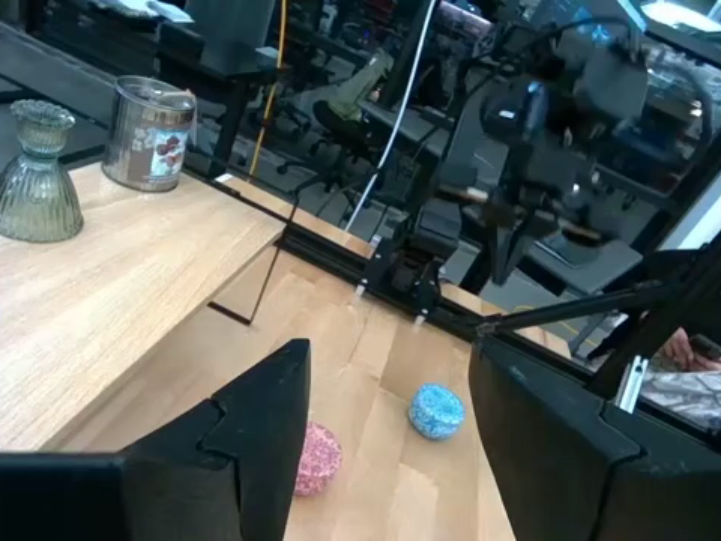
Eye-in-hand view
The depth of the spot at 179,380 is 0.492 metres.
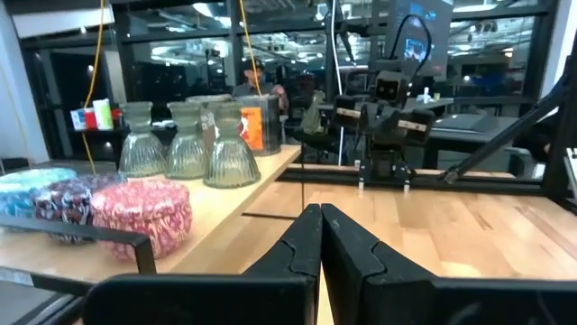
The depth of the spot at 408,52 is 1.244 metres.
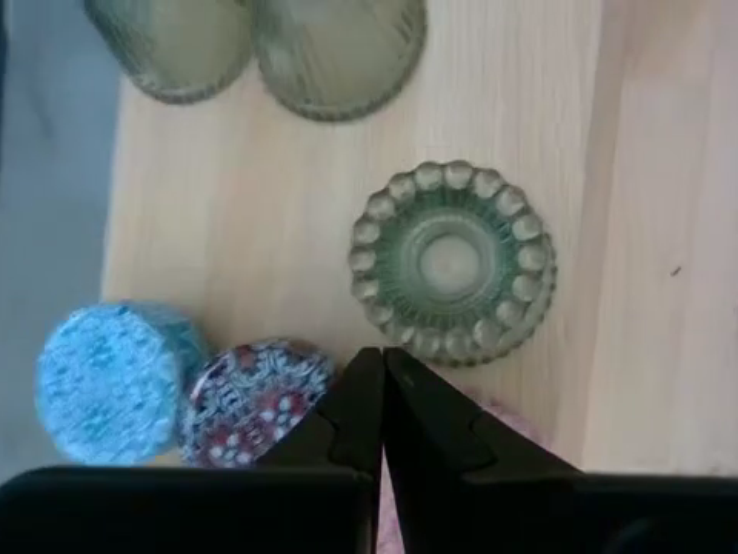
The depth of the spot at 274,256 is 0.202 metres.
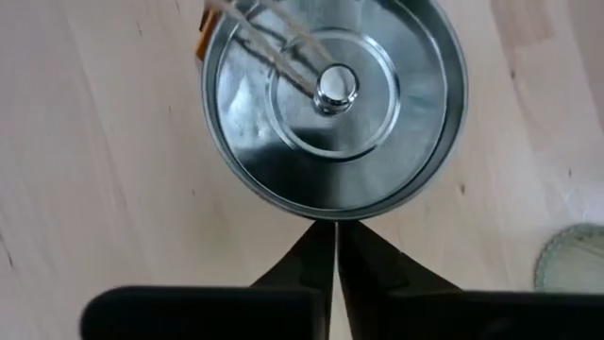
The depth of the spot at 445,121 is 0.101 metres.
